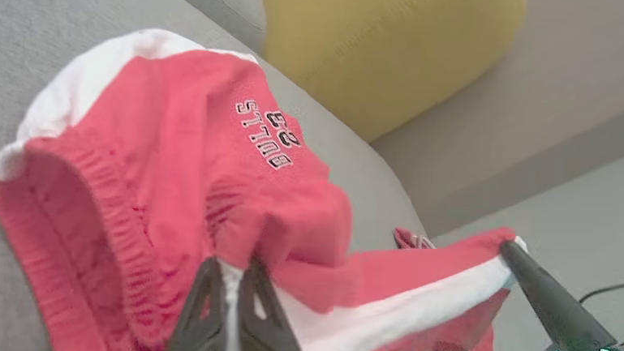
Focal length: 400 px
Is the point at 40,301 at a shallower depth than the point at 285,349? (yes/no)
No.
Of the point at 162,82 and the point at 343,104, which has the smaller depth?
The point at 162,82.
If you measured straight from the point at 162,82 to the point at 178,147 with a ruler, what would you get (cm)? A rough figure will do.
5 cm.
